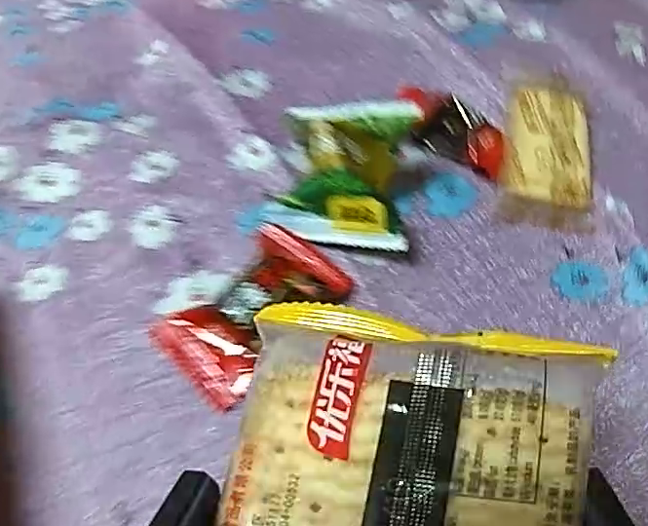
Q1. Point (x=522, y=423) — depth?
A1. 10.7 cm.

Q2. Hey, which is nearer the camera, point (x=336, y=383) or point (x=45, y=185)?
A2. Point (x=336, y=383).

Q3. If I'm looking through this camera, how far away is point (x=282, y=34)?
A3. 32.9 cm.

